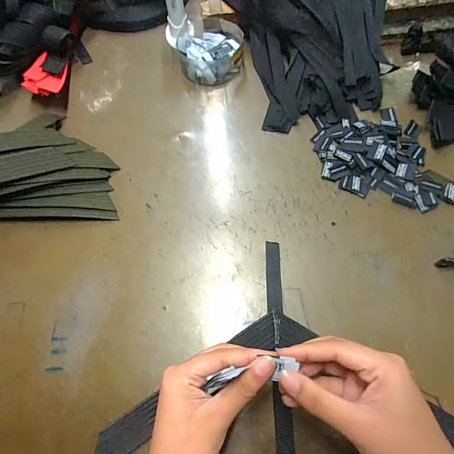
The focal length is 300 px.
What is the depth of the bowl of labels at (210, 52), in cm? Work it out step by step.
Edge pixels: (211, 19), (211, 86)
True size: about 10.4 cm
Size in pixels = 86 - 19 = 67 px
Depth = focal length * true size / size in pixels = 300 * 10.4 / 67 = 46.6 cm
